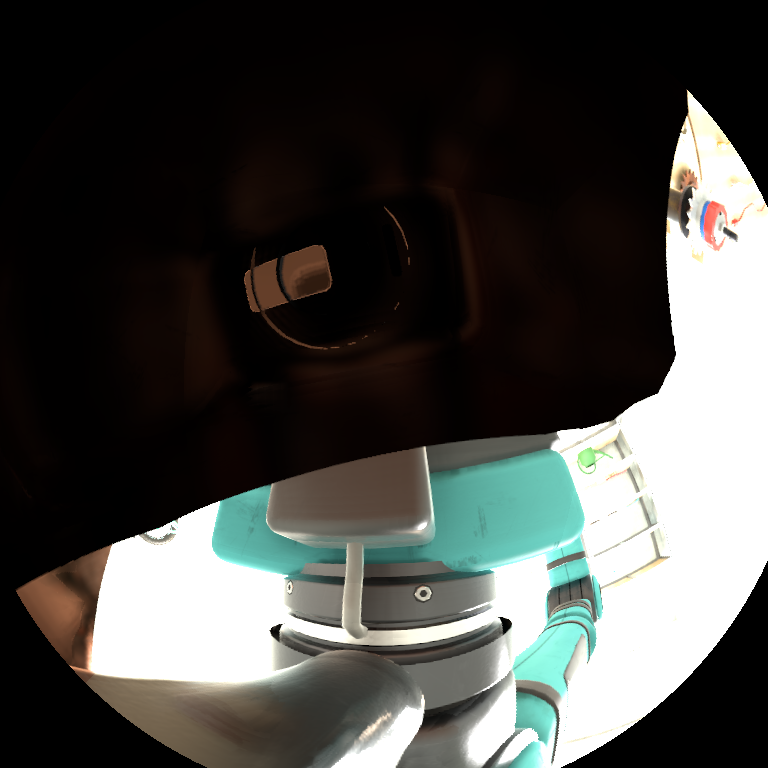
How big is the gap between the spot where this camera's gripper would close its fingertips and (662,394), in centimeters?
246.6

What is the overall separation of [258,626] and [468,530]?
297.4 centimetres

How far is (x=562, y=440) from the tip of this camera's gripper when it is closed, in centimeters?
292.6

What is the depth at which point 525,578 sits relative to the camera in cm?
204.2

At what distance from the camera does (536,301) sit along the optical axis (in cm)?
2.7

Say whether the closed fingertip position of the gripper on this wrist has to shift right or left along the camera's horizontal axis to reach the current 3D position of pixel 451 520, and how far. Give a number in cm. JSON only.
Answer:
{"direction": "right", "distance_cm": 1.7}

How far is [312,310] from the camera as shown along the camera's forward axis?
60 millimetres

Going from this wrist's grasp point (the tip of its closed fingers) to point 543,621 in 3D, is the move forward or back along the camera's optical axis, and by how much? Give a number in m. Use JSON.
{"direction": "forward", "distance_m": 1.388}

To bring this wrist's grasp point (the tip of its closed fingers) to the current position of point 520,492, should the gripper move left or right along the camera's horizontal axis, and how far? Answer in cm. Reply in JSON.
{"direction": "right", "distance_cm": 3.5}

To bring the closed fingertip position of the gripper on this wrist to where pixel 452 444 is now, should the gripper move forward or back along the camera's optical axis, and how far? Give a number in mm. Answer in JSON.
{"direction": "back", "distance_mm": 89}

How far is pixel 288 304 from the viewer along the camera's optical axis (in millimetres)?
60

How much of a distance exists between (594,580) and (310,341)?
23.22 inches

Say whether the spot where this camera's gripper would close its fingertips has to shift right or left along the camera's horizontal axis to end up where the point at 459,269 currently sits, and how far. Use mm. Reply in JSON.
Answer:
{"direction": "right", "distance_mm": 19}

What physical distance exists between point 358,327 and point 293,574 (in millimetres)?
67

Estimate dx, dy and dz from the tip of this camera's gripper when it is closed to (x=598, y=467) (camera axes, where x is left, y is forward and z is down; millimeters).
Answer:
(-2667, 2098, 1071)

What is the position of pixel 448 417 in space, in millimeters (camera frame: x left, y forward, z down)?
(-6, 24, 3)

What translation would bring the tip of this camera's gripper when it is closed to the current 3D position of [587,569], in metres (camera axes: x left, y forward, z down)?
(-0.393, 0.127, 0.390)

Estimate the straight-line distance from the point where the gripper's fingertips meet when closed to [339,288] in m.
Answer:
0.099

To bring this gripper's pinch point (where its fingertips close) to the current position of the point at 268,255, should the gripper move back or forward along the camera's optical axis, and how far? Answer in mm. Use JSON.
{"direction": "back", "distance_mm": 100}

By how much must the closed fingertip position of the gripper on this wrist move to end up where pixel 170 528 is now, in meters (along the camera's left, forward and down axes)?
(1.671, 1.107, 1.165)
